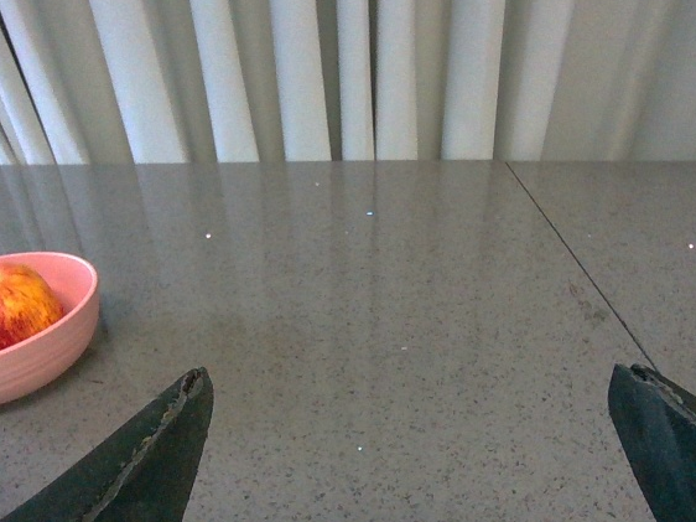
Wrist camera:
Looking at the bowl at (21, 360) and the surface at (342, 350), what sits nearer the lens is the bowl at (21, 360).
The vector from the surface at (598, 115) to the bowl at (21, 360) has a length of 29.0 inches.
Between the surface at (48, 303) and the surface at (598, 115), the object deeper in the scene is the surface at (598, 115).
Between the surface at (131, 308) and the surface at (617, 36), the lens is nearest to the surface at (131, 308).
